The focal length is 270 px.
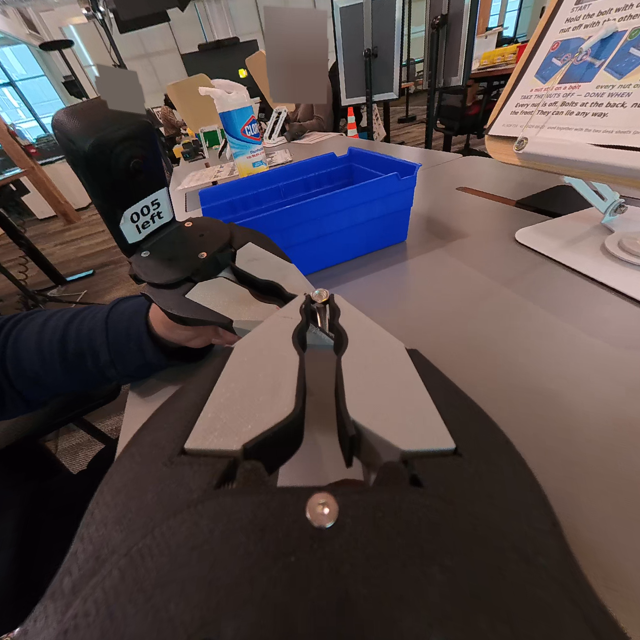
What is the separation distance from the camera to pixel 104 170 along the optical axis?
0.147 m

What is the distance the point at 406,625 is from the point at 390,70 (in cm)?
147.0

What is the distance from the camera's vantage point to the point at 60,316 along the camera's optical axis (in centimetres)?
30.0

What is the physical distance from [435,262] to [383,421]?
333mm

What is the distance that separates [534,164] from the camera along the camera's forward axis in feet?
0.885

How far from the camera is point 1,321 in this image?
1.023ft

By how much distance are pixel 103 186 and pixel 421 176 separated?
628 mm

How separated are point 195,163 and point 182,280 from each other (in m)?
1.554

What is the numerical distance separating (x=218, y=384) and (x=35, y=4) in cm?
811.9

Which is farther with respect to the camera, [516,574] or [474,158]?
[474,158]

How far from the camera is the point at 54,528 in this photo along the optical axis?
285mm

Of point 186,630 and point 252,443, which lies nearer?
point 186,630

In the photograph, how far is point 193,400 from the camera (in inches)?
2.97

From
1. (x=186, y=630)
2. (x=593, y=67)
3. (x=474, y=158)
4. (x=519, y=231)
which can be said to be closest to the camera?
(x=186, y=630)

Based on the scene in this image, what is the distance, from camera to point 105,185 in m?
0.152

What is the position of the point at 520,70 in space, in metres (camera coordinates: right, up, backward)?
(0.213, 0.264, -0.289)

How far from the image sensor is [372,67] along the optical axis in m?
1.072

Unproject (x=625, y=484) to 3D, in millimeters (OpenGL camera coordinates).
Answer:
(176, -94, -155)

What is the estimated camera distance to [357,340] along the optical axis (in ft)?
0.327

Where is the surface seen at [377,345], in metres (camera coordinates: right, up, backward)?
(0.021, -0.009, -0.097)

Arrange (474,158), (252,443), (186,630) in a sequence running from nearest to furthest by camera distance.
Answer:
1. (186,630)
2. (252,443)
3. (474,158)

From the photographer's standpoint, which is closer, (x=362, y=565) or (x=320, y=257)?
(x=362, y=565)

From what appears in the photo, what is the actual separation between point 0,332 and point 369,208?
44.8 cm
